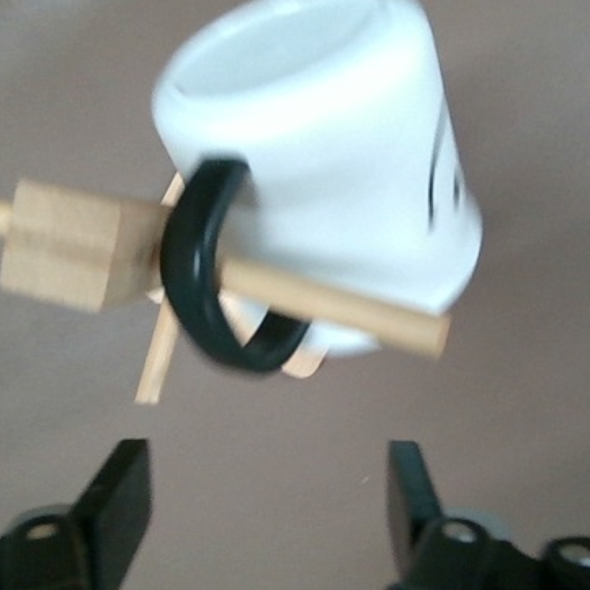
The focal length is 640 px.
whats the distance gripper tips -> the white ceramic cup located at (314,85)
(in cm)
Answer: 10.4 cm
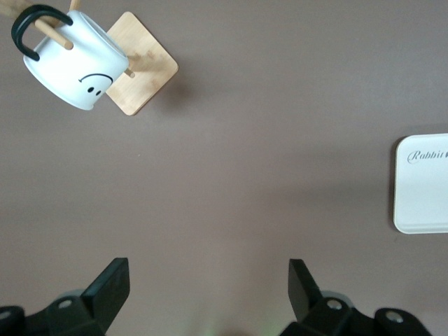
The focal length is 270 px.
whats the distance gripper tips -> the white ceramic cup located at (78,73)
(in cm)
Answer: 28.0 cm
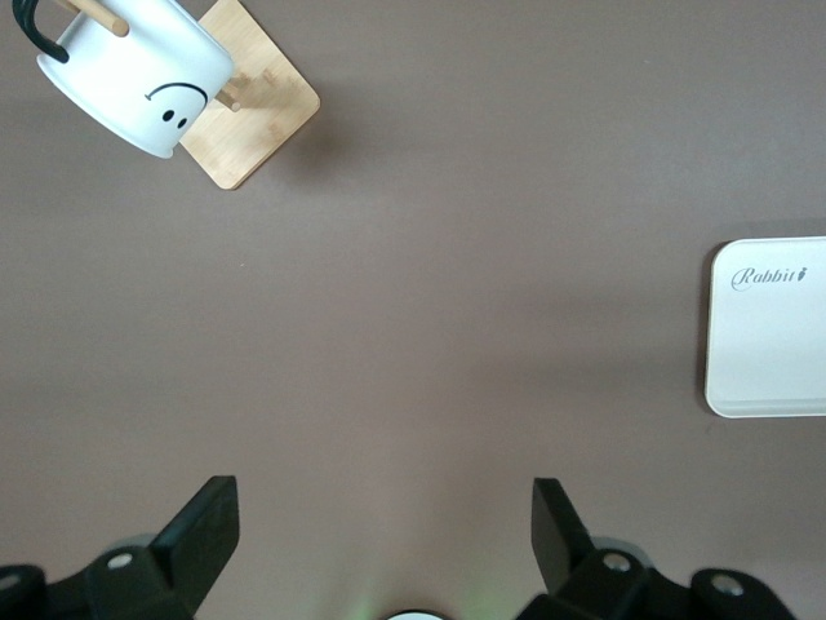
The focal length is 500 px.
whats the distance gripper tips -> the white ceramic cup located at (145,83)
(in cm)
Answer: 29.7 cm
